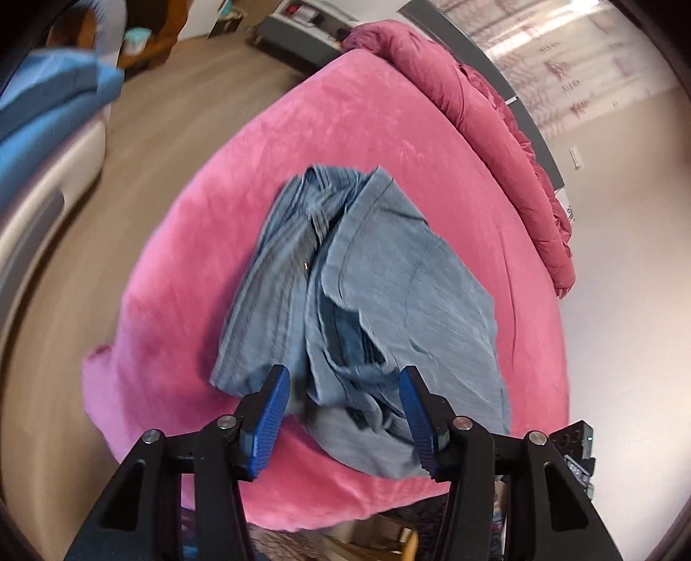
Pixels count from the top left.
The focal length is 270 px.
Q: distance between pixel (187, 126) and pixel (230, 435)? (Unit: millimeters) 983 mm.
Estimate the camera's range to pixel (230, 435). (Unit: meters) 0.069 m.
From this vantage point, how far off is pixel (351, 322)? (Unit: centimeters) 15.6 cm.
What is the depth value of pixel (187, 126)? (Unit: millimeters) 637 mm.
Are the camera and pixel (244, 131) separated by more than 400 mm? No.
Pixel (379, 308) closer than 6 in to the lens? No.
